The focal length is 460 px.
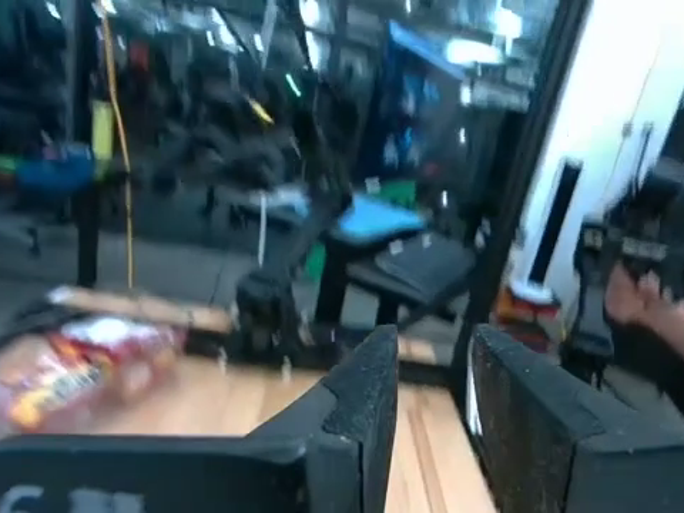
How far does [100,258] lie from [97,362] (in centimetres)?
278.0

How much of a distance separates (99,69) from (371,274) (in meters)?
3.060

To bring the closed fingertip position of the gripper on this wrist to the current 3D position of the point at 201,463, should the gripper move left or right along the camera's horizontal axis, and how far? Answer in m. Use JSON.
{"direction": "left", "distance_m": 0.032}

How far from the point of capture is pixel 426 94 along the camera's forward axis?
125.0 centimetres

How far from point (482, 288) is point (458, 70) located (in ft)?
2.966

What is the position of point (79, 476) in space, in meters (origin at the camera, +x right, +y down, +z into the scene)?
(-0.021, 0.017, 0.038)

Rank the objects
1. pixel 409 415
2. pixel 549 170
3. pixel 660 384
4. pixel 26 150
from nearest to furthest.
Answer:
pixel 409 415 → pixel 26 150 → pixel 660 384 → pixel 549 170

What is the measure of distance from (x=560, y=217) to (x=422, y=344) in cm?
246.8

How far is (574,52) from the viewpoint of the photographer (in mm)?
662

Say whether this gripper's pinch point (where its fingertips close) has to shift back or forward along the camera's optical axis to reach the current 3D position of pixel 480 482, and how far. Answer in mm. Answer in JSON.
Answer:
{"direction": "forward", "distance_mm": 530}

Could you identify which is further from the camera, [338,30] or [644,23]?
[338,30]

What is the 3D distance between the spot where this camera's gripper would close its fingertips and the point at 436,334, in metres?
1.098

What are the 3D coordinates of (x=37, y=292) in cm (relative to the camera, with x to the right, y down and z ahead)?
(-164.8, 20.0, 268.2)

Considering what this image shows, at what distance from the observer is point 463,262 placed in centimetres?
135.8

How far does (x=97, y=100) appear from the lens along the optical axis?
335.6 cm

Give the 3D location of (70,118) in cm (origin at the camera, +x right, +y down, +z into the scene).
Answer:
(-184.9, -94.3, 336.5)

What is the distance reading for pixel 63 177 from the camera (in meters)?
1.934

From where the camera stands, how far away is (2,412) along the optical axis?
23.30 inches

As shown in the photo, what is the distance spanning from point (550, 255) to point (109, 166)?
278.4 centimetres

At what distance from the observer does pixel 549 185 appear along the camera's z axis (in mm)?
3234

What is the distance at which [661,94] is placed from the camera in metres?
2.775

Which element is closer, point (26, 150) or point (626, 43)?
point (26, 150)

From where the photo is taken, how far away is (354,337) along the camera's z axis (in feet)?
3.083

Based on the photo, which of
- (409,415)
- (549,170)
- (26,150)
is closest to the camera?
(409,415)

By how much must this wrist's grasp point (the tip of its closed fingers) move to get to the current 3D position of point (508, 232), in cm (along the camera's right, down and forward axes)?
(25.7, -6.0, 64.1)

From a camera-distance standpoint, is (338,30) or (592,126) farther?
(338,30)
